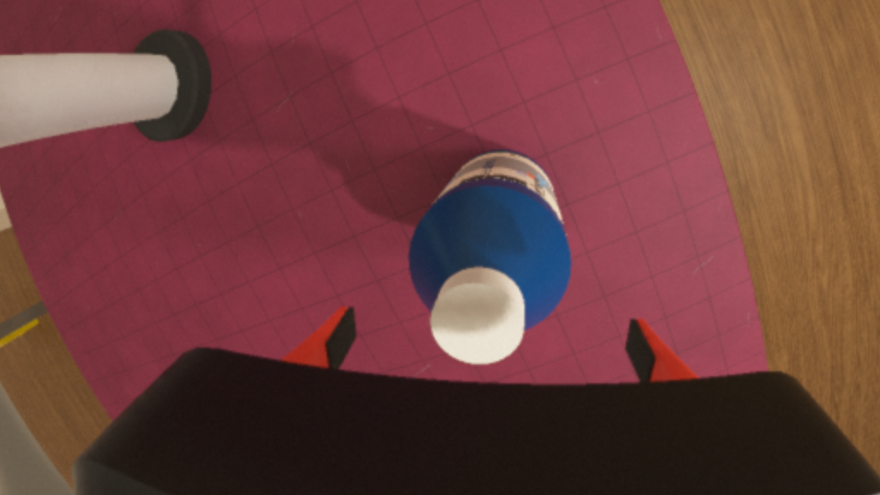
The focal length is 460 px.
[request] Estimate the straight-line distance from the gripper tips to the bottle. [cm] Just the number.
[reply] 4.9
